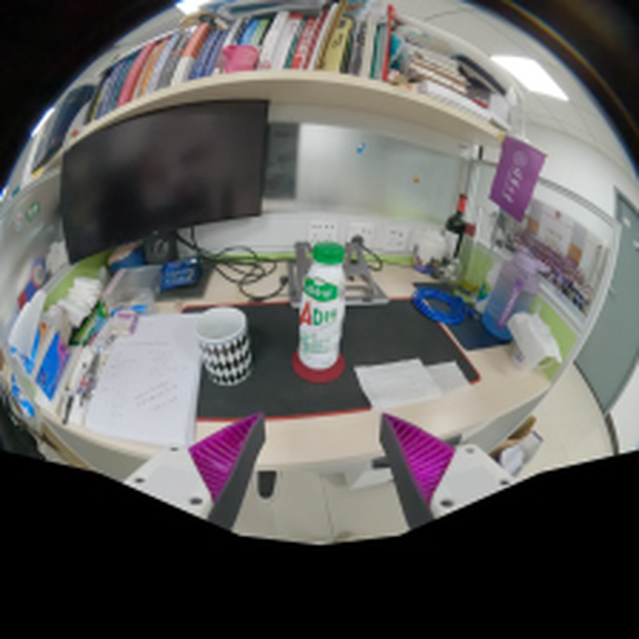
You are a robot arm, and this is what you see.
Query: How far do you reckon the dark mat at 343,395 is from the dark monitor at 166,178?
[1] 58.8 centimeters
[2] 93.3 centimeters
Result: 1
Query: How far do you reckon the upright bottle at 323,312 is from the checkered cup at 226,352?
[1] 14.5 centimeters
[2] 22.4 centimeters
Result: 1
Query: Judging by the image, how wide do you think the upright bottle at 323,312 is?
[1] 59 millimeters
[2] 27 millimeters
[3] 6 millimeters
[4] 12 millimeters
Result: 1
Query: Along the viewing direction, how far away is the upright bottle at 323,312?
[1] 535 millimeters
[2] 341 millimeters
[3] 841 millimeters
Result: 2
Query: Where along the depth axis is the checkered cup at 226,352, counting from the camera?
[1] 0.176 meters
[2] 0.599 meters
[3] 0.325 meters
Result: 3
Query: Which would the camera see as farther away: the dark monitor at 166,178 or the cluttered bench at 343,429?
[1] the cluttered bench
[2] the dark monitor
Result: 2
